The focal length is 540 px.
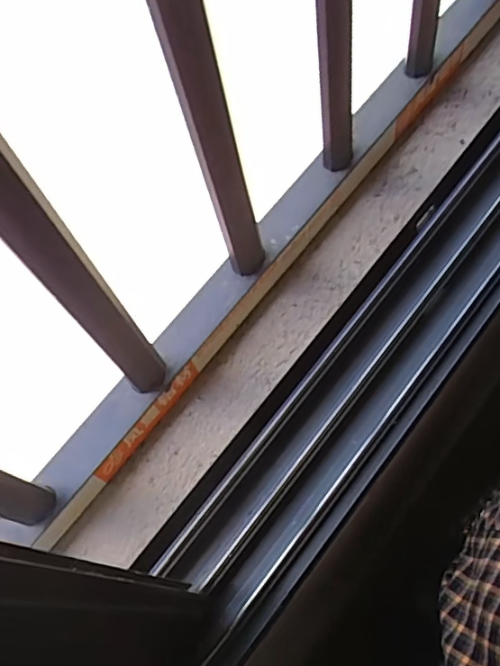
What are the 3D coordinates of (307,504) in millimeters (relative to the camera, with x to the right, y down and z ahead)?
(42, 126, 373)

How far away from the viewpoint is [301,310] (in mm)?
485

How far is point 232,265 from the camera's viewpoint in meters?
0.466

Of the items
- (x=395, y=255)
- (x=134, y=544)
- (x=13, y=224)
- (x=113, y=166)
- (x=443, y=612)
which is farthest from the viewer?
(x=113, y=166)

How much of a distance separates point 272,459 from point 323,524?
6.5 centimetres

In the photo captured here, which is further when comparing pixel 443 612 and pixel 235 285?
pixel 235 285

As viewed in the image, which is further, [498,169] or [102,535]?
[498,169]

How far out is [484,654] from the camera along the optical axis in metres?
0.269

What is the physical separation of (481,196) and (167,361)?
0.300 metres

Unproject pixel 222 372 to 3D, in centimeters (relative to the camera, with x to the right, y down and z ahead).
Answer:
(-2.1, 3.7, 46.4)

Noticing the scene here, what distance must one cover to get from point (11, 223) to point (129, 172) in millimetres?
299

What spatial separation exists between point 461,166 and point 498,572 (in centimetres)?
34.3

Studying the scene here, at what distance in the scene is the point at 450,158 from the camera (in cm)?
54.5

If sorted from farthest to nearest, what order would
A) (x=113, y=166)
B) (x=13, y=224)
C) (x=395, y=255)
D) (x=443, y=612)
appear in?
(x=113, y=166) → (x=395, y=255) → (x=443, y=612) → (x=13, y=224)

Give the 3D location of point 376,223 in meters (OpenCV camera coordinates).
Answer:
(0.119, -0.093, 0.518)

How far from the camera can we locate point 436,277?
1.478 feet

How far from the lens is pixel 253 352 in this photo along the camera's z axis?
0.471 m

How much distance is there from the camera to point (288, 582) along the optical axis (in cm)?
34.9

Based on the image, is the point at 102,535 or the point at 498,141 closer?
the point at 102,535

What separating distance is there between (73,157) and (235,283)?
20.1cm

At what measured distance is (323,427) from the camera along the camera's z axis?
40.6cm

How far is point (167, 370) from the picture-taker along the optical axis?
1.432 ft

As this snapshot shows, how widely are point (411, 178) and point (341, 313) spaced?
184 mm
